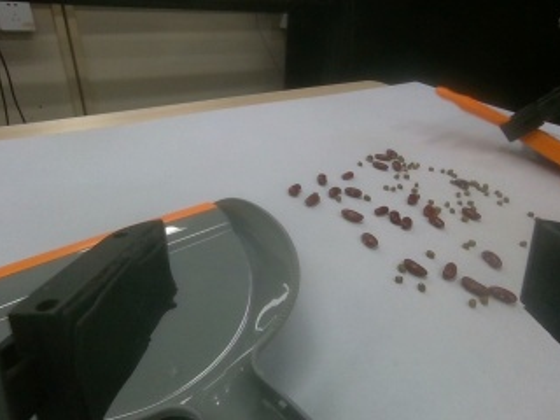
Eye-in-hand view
(1) What distance is the grey dustpan near (202, 289) from the camera at? Answer in millimeters.
Solution: 214 mm.
(2) Range to the point at (370, 298)? Answer in millimeters.
Solution: 216 mm.
(3) What's the camera's distance to the point at (525, 319)? Answer in millimeters.
Solution: 208 mm.
